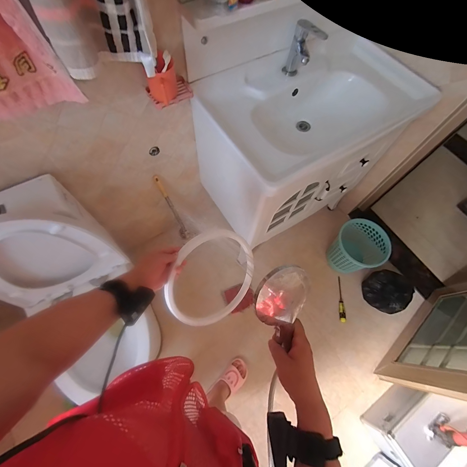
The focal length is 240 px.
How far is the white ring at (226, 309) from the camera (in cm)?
65.7
